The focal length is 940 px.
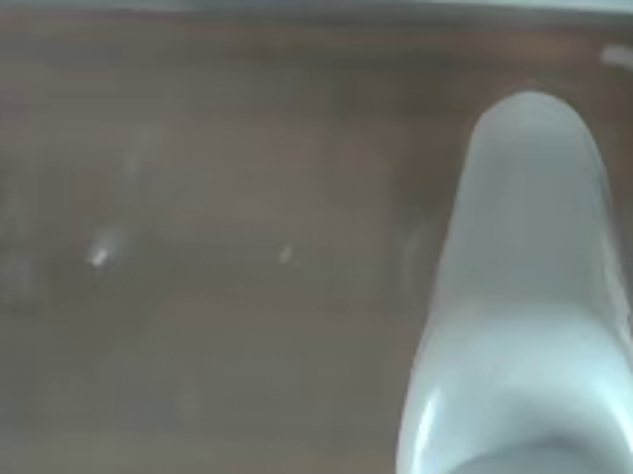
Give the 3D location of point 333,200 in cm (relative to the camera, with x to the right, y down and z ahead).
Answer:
(0.5, -0.9, 23.6)

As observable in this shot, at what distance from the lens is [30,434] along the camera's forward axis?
0.27 metres

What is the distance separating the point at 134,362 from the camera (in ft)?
0.84

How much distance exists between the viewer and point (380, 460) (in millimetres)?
252

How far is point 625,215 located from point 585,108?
2.8 cm

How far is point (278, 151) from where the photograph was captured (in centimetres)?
23.5

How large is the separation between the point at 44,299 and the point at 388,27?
112mm

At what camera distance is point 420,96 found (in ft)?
0.74

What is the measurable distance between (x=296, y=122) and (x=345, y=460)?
0.299ft

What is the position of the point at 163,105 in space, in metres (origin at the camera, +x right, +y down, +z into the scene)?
(-0.035, -0.031, 0.236)

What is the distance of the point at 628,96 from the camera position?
218mm

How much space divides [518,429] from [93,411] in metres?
0.18

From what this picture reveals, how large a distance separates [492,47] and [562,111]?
23mm

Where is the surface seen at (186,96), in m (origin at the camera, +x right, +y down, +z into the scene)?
(-0.029, -0.033, 0.235)

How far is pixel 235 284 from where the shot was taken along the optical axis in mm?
246

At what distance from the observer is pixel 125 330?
25.4 centimetres

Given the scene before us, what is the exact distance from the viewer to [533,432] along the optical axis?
100mm
